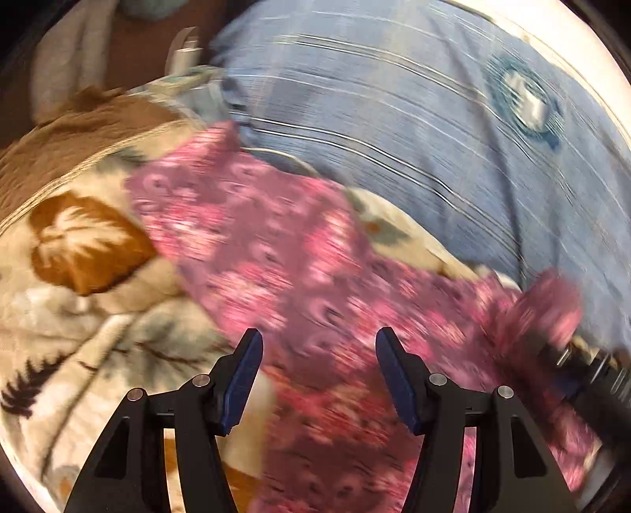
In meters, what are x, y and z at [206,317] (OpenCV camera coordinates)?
(-0.080, 0.037, 0.162)

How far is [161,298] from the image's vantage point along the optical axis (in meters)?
0.153

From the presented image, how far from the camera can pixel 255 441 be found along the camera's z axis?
0.384 feet

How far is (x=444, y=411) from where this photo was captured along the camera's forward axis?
54 mm

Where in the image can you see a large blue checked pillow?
(414, 118)

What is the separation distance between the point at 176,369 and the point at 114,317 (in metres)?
0.065

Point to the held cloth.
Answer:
(552, 304)

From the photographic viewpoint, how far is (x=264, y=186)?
0.200 m

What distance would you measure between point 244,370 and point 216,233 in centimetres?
11.5

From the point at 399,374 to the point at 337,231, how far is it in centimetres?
13.4

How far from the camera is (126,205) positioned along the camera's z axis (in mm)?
142

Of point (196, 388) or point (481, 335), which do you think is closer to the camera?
point (196, 388)

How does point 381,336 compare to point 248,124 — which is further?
point 248,124

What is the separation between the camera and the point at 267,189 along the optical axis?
0.654ft

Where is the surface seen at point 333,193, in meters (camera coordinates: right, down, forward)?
(0.015, -0.067, 0.216)

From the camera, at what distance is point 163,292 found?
153mm

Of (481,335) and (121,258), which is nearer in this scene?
(121,258)

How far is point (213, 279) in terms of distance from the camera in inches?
6.15

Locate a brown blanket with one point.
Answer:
(71, 134)

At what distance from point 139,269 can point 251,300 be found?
0.089 meters

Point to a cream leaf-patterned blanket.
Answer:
(79,253)
